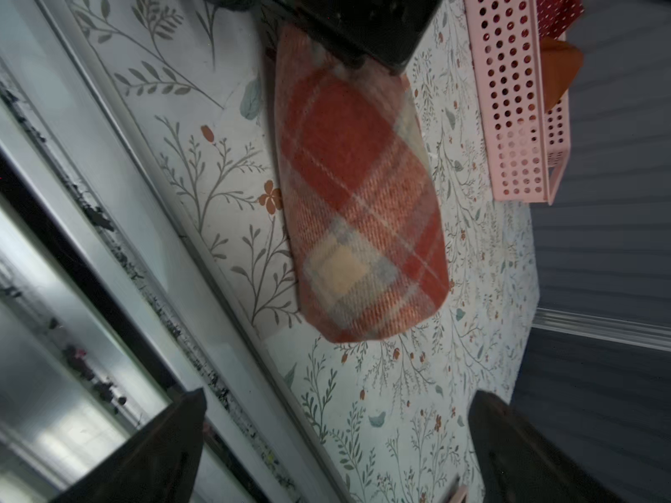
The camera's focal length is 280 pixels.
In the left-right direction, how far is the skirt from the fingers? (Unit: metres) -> 0.007 m to the right
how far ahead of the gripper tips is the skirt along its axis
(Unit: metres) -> Around 0.077 m
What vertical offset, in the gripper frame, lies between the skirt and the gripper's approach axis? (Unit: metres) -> 0.046 m up
